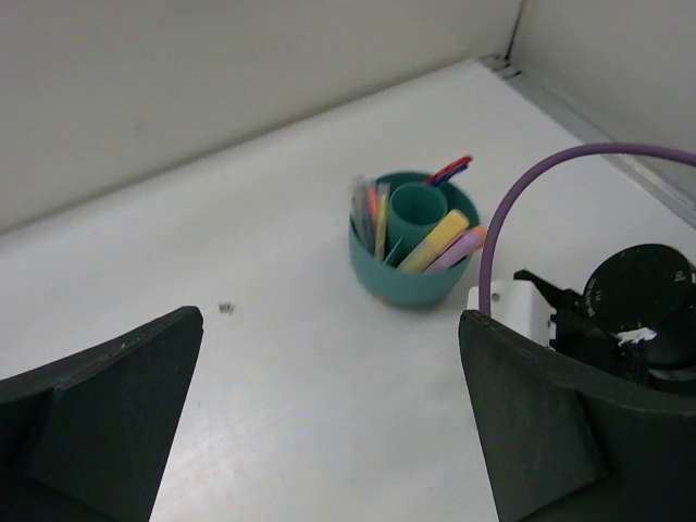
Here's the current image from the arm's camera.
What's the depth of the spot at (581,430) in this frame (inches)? 2.9 in
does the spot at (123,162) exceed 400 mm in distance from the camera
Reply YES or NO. YES
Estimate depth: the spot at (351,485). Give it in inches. 16.5 in
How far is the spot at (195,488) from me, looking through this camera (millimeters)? 416 mm
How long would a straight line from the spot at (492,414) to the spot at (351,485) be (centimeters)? 35.1 cm
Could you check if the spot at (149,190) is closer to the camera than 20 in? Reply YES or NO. NO
